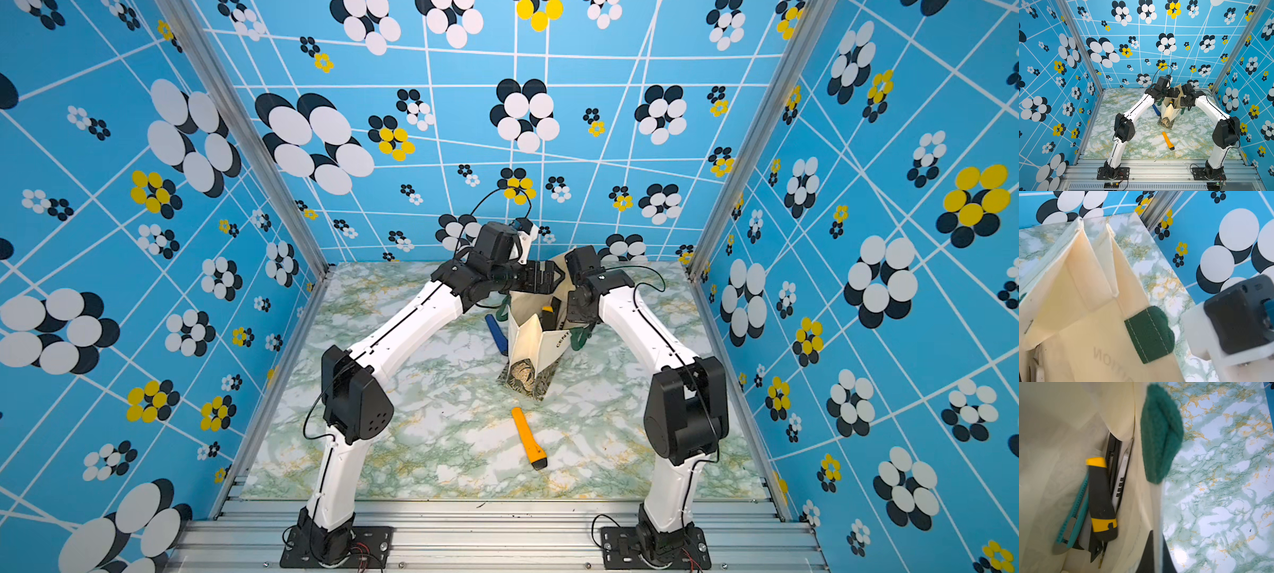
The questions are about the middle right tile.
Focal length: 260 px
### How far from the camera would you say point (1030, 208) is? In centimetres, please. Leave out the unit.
41.7

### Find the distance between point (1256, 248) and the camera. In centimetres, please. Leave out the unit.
58.2

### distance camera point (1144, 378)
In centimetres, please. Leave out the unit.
23.1

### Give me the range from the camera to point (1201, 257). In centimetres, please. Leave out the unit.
66.1

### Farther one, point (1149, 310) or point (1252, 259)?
point (1252, 259)

